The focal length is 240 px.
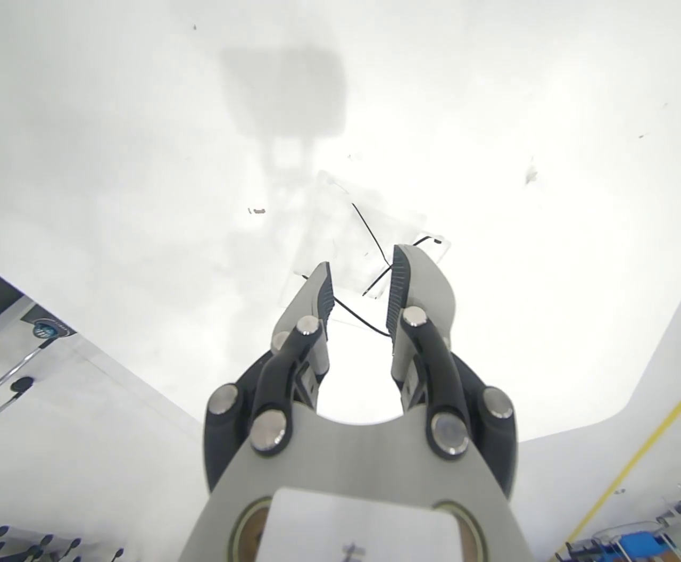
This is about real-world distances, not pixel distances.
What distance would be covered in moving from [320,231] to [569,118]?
19.2cm

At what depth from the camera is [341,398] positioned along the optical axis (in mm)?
304

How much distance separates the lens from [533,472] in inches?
87.40

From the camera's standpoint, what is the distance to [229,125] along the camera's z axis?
0.148 meters

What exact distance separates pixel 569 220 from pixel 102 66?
33.6 centimetres

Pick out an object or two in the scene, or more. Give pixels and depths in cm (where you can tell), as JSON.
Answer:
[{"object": "zip tie", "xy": [367, 229]}, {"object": "sheet", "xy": [330, 229], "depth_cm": 18.9}]

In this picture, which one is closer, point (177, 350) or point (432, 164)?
point (432, 164)

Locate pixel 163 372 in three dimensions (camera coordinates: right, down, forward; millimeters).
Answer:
(-210, 117, 253)

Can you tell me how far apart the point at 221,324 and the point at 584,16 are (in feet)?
1.135

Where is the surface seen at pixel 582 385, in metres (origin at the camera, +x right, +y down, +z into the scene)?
(0.311, 0.171, 0.333)

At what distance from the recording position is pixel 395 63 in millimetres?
139

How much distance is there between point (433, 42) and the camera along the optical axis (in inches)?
5.37

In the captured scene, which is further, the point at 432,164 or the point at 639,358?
the point at 639,358

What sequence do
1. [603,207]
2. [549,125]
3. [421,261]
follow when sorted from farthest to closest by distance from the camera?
[603,207] → [549,125] → [421,261]

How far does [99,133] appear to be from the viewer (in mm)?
144

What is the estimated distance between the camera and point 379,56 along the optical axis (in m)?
0.137

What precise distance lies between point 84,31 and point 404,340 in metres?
0.220

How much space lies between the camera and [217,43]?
5.06 inches
